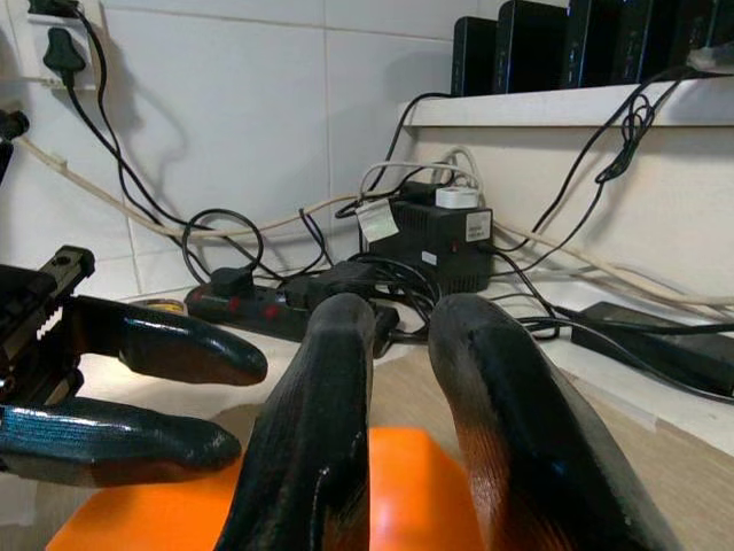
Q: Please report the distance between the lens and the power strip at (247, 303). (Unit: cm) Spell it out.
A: fifty-two centimetres
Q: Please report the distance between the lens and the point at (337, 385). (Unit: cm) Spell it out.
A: seven centimetres
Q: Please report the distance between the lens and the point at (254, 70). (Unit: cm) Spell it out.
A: sixty-one centimetres
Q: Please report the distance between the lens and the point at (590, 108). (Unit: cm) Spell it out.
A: forty-five centimetres
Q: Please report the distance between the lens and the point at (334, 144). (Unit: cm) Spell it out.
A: sixty-nine centimetres
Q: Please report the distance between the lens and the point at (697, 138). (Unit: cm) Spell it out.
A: forty-one centimetres
